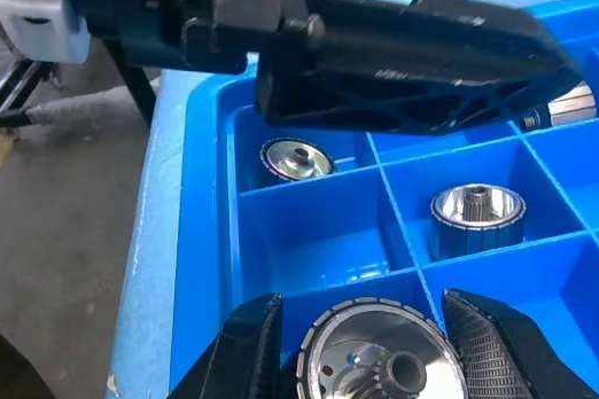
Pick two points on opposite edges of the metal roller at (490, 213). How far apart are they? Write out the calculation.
Physical span ≈ 3.4 cm
Endpoints: (432, 227), (526, 206)
Span in the image = sqrt((526 - 432)^2 + (227 - 206)^2) = 96 px
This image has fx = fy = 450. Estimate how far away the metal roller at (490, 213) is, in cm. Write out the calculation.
Distance from the camera = focal length * physical span / span in the image = 450 * 3.4 / 96 = 15.9 cm
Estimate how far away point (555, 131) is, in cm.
17.7
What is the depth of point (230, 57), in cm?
9.0
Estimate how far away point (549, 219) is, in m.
0.164
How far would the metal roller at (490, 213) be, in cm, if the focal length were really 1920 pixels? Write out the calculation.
Distance from the camera = focal length * physical span / span in the image = 1920 * 3.4 / 96 = 68.0 cm
